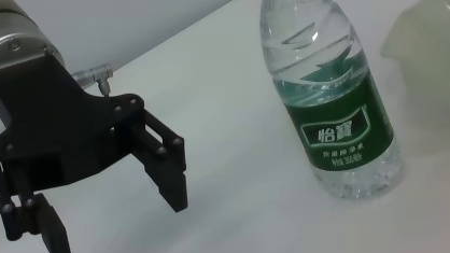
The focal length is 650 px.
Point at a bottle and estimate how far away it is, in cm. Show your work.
Position in the image: (326, 87)
Edge pixels: (276, 87), (363, 51)
Size in the image = √((363 − 276)² + (87 − 51)²) = 94 px
True size ≈ 5.7 cm
Depth = focal length × true size / size in the image = 650 × 5.7 / 94 = 39.4 cm
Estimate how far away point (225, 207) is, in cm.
50.3
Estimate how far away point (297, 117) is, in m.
0.422
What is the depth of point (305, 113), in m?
0.413
